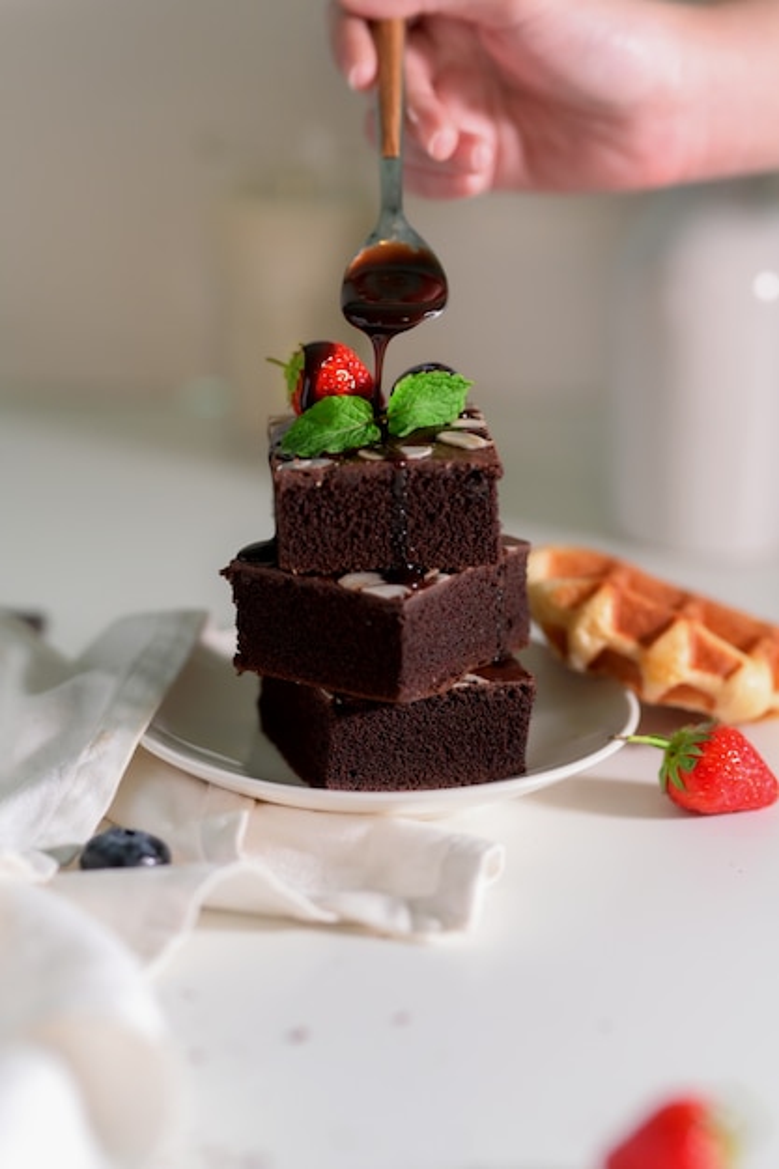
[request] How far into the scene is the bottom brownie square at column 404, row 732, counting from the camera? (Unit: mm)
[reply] I'd estimate 680 mm.
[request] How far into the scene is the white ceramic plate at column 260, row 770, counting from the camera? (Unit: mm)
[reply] I'd estimate 706 mm.
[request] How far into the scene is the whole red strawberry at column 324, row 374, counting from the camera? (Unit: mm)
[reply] I'd estimate 689 mm.
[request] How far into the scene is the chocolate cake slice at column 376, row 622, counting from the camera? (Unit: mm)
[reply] I'd estimate 662 mm.
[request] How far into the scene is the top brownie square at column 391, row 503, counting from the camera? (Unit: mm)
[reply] I'd estimate 673 mm.
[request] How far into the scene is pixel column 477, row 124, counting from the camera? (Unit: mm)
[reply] I'd estimate 917 mm.
